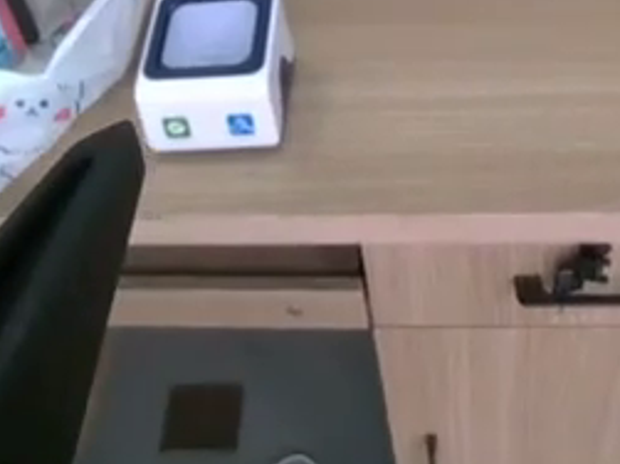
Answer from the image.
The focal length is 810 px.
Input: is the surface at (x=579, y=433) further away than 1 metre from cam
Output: No.
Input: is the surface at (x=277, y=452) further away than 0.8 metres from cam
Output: Yes.
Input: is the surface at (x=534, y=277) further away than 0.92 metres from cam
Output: No.
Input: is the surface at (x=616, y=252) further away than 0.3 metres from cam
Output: Yes.
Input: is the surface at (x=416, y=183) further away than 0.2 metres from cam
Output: Yes.
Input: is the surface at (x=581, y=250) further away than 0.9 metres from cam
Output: No.
